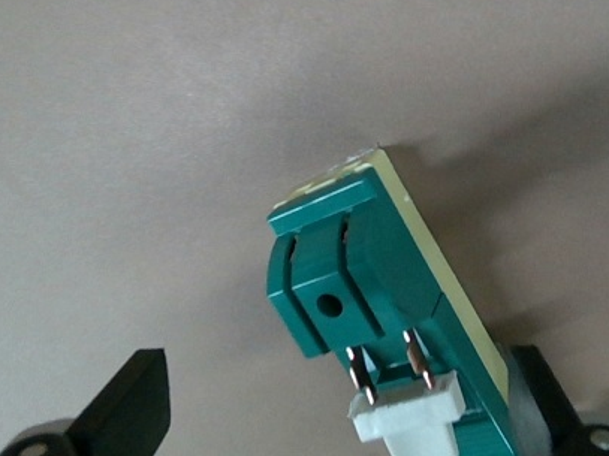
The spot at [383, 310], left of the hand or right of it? right
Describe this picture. A teal plastic part with a pale yellow side, two metal pins and a white piece sits near black gripper fingers against a plain greyish-beige surface.
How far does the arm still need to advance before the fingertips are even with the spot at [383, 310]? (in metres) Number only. 0.01
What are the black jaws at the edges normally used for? Gripping objects
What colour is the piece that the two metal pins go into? It is white.
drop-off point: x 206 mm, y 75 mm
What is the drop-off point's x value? 206 mm
